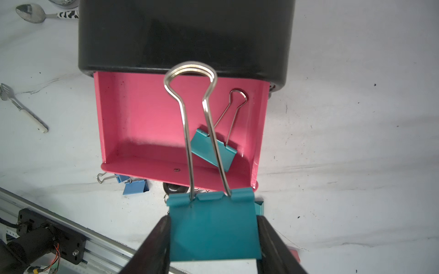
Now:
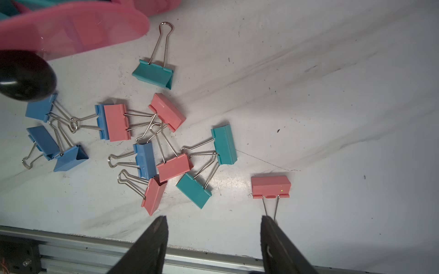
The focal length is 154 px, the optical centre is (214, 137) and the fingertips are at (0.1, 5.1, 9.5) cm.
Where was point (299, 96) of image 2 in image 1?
[319, 198]
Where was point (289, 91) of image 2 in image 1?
[313, 193]
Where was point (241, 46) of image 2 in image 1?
[285, 151]
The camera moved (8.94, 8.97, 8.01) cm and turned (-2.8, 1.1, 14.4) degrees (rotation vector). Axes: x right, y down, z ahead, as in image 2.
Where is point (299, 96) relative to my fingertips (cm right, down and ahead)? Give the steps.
Same point in image 1: (319, 198)
Lens distortion: small, but non-square pixels can throw off triangulation
Depth ≈ 20.3 cm
Right of the camera ≈ 11.3 cm
Down from the camera ≈ -5.1 cm
From the fingertips = (right, down, depth) - fingertips = (11.3, -5.1, 20.3) - (0.1, 5.1, 9.5) = (11.2, -10.2, 10.8) cm
Would the fingertips close on that exact spot? no
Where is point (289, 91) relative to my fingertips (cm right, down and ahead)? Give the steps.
Same point in image 1: (313, 193)
Lens distortion: small, but non-square pixels can throw off triangulation
Depth ≈ 20.4 cm
Right of the camera ≈ 10.1 cm
Down from the camera ≈ -5.6 cm
From the fingertips = (right, down, depth) - fingertips = (10.1, -5.6, 20.4) - (0.1, 5.1, 9.5) = (10.0, -10.7, 10.9) cm
Would the fingertips close on that exact spot? no
